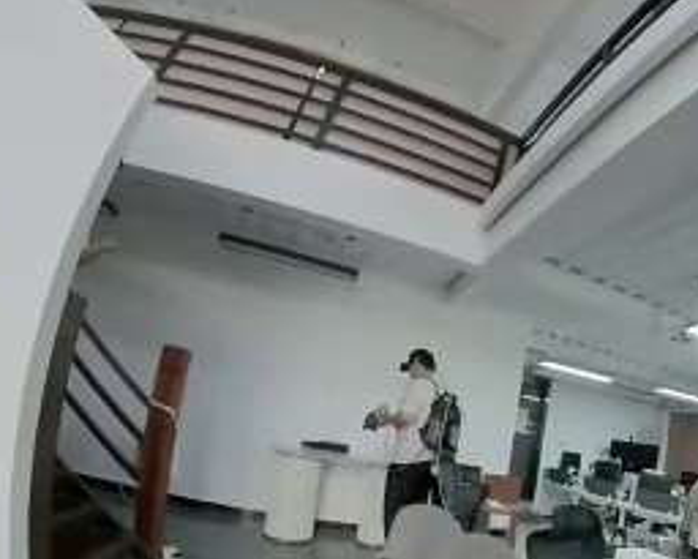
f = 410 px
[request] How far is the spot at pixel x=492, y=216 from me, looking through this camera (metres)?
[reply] ~2.89 meters.
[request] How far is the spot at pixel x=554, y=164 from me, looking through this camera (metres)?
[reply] ~2.14 meters.
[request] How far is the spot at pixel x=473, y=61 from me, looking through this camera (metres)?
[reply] ~5.53 meters.
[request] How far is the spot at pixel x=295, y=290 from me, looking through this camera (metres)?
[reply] ~4.06 meters.
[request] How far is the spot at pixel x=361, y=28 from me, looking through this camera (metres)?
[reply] ~5.85 meters.
